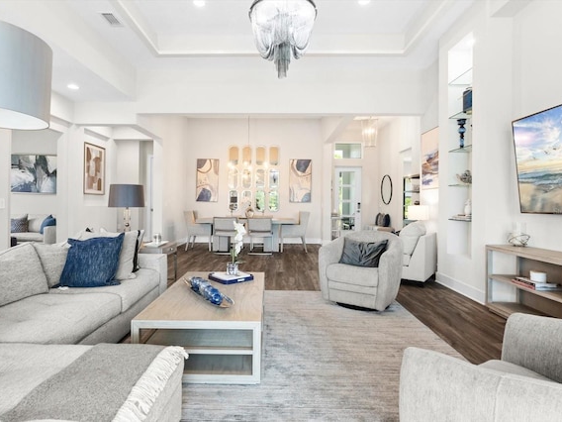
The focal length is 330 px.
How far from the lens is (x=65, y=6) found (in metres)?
3.52

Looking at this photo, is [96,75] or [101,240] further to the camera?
[96,75]

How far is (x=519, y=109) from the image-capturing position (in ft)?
11.8

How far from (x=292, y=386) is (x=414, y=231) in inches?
130

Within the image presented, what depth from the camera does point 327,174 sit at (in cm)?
863

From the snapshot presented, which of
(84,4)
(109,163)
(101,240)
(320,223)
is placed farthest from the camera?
(320,223)

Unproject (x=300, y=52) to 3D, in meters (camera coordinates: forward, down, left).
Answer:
(3.13, -1.47, -0.18)

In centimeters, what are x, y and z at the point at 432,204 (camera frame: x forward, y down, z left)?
(530, -10, -238)

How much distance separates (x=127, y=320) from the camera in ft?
8.42

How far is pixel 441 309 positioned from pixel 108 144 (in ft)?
22.7

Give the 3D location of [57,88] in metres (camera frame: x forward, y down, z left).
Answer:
(4.80, -1.78, 3.25)

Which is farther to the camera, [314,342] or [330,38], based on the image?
[330,38]

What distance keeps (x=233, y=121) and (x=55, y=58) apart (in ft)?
17.6

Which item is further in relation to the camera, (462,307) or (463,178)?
(463,178)

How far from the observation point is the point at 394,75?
5.35 m

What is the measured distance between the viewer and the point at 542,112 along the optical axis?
306 centimetres

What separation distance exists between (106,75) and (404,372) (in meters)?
4.91

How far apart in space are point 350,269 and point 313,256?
140 inches

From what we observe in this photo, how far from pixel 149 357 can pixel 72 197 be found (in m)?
5.33

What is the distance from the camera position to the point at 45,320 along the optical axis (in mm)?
1879

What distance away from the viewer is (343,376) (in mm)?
2089

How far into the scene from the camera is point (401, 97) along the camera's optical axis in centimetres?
537

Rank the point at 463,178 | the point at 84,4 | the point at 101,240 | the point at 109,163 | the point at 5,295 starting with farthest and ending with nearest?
1. the point at 109,163
2. the point at 463,178
3. the point at 84,4
4. the point at 101,240
5. the point at 5,295
